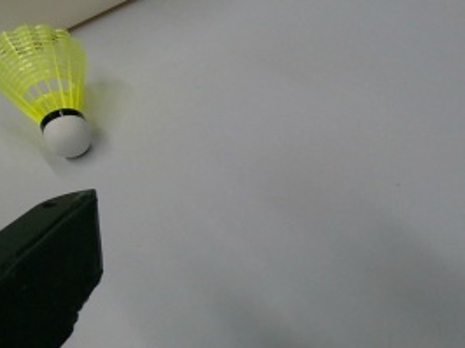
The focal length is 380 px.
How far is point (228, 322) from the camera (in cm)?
16.1
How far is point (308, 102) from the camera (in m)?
0.245
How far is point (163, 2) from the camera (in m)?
0.365
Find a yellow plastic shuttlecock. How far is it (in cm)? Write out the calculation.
Location: (34, 62)
Edge pixels: (8, 32), (86, 121)
Size in the image = √((86 − 8)² + (121 − 32)²) = 118 px
Actual size ≈ 7.2 cm
Distance = focal length × actual size ÷ size in the image = 380 × 7.2 ÷ 118 = 23.2 cm
